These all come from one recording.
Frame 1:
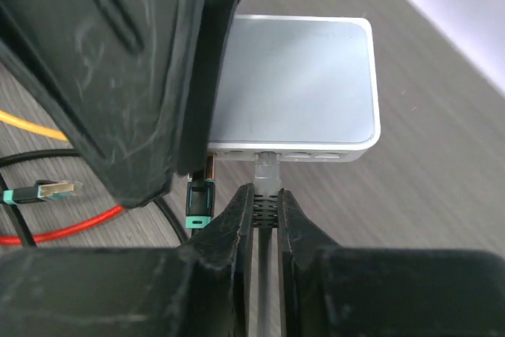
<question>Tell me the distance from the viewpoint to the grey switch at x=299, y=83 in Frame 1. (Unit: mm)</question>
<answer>148</answer>
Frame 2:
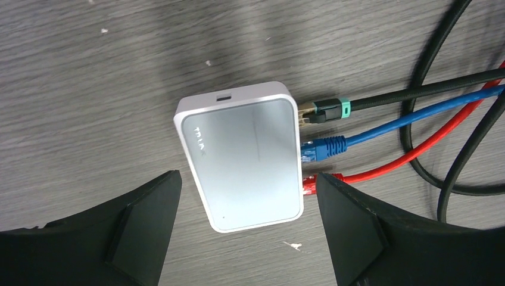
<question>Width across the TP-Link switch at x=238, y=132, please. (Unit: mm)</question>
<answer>69</answer>
